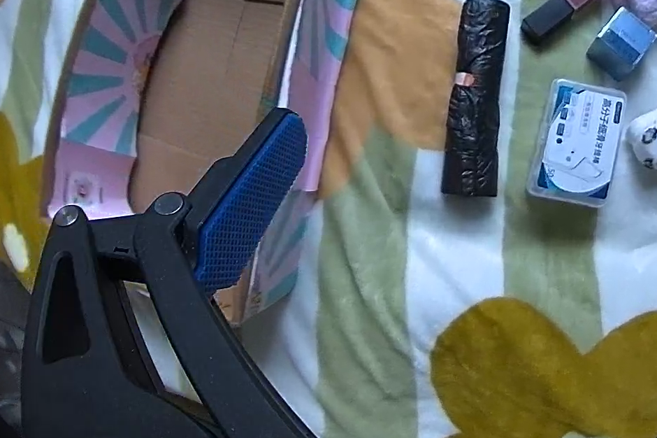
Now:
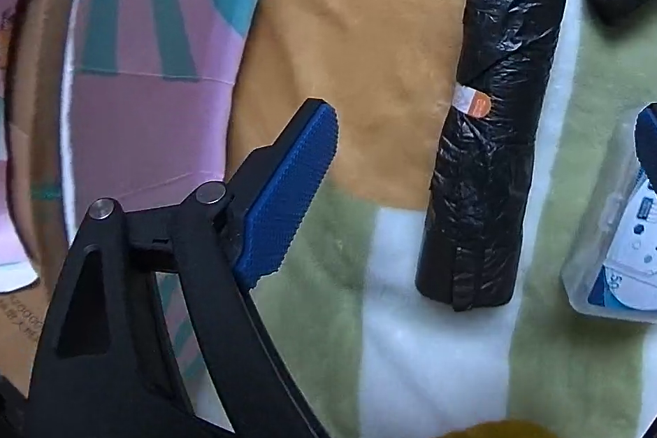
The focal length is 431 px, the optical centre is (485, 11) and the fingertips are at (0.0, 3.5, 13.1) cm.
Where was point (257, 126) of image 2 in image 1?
[346, 108]
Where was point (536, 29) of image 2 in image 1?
[493, 41]
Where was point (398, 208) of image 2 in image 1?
[429, 149]
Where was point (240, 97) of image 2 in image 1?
[338, 93]
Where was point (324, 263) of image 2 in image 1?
[384, 192]
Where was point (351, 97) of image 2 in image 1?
[401, 89]
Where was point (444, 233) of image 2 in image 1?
[455, 150]
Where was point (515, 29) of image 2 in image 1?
[482, 42]
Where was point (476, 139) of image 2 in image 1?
[468, 96]
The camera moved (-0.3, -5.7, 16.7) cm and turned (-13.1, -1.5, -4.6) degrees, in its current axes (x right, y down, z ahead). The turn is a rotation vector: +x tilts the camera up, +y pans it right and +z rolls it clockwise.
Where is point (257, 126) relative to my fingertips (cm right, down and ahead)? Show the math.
Match in image 1: (346, 108)
Lens distortion: large, but it mostly cancels out here
Corrected for the turn = (346, 108) rotated by (13.1, 1.5, 4.6) degrees = (358, -3)
Parallax in y = -3 - 126 = -129 px
Pixels from centre = -3 - 11 = -14 px
Depth = (focal length * move down - pixels from centre * move ahead) / parallax = (431 * (-5.7) - (-14) * 16.7) / (-129) = (-2456.7 - (-233.8)) / (-129) = -2222.9 / (-129) = 17.2 cm
Right of the camera: about -10.4 cm
Down from the camera: about 5.3 cm
Offset = (right, down, depth) - fingertips = (-10.4, 5.3, 17.2) - (0.0, 3.5, 13.1) = (-10.4, 1.8, 4.1) cm
Would the fingertips close on that exact spot? no
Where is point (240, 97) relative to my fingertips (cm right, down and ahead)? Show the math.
Match in image 1: (338, 93)
Lens distortion: large, but it mostly cancels out here
Corrected for the turn = (338, 93) rotated by (13.1, 1.5, 4.6) degrees = (350, -18)
Parallax in y = -18 - 97 = -115 px
Pixels from centre = -18 - 11 = -29 px
Depth = (focal length * move down - pixels from centre * move ahead) / parallax = (431 * (-5.7) - (-29) * 16.7) / (-115) = (-2456.7 - (-484.3)) / (-115) = -1972.4 / (-115) = 17.2 cm
Right of the camera: about -11.3 cm
Down from the camera: about 3.9 cm
Offset = (right, down, depth) - fingertips = (-11.3, 3.9, 17.2) - (0.0, 3.5, 13.1) = (-11.3, 0.4, 4.1) cm
Would the fingertips close on that exact spot? no
